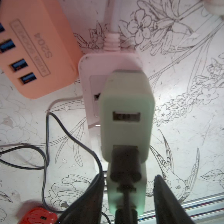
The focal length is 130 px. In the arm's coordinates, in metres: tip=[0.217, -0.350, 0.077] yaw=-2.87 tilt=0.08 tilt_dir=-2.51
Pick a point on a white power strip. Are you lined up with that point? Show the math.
White power strip: pixel (111, 63)
Going straight down, the gripper lands at: (129, 181)
Gap right in the image ~ -0.011 m
Gap up in the image ~ 0.075 m
Image right, in the arm's axes = (cos(yaw), sin(yaw)) = (cos(-2.87), sin(-2.87)) = (-0.963, -0.268)
Image up, in the arm's axes = (-sin(yaw), cos(yaw)) = (0.268, -0.963)
Move = gap right * image right + gap up * image up = -0.011 * (-0.963, -0.268) + 0.075 * (0.268, -0.963) = (0.031, -0.069) m
Target = tip + move = (0.217, -0.350) + (0.031, -0.069) = (0.248, -0.419) m
Length of the move = sqrt(0.031**2 + (-0.069)**2) = 0.076 m
Lined up (within 0.02 m)? 0.076 >= 0.02, so no
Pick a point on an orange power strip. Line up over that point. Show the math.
Orange power strip: pixel (16, 40)
Going straight down, the gripper lands at: (129, 181)
Gap right in the image ~ -0.071 m
Gap up in the image ~ 0.087 m
Image right, in the arm's axes = (cos(yaw), sin(yaw)) = (cos(-2.87), sin(-2.87)) = (-0.963, -0.268)
Image up, in the arm's axes = (-sin(yaw), cos(yaw)) = (0.268, -0.963)
Move = gap right * image right + gap up * image up = -0.071 * (-0.963, -0.268) + 0.087 * (0.268, -0.963) = (0.092, -0.065) m
Target = tip + move = (0.217, -0.350) + (0.092, -0.065) = (0.309, -0.415) m
Length of the move = sqrt(0.092**2 + (-0.065)**2) = 0.113 m
Lined up to begin with (within 0.02 m)? 0.113 >= 0.02, so no
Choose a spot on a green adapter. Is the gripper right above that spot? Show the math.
Green adapter: pixel (126, 99)
Going straight down, the gripper lands at: (129, 181)
Gap right in the image ~ -0.002 m
Gap up in the image ~ 0.066 m
Image right, in the arm's axes = (cos(yaw), sin(yaw)) = (cos(-2.87), sin(-2.87)) = (-0.963, -0.268)
Image up, in the arm's axes = (-sin(yaw), cos(yaw)) = (0.268, -0.963)
Move = gap right * image right + gap up * image up = -0.002 * (-0.963, -0.268) + 0.066 * (0.268, -0.963) = (0.020, -0.063) m
Target = tip + move = (0.217, -0.350) + (0.020, -0.063) = (0.237, -0.413) m
Length of the move = sqrt(0.020**2 + (-0.063)**2) = 0.066 m
Lined up (within 0.02 m)? 0.066 >= 0.02, so no
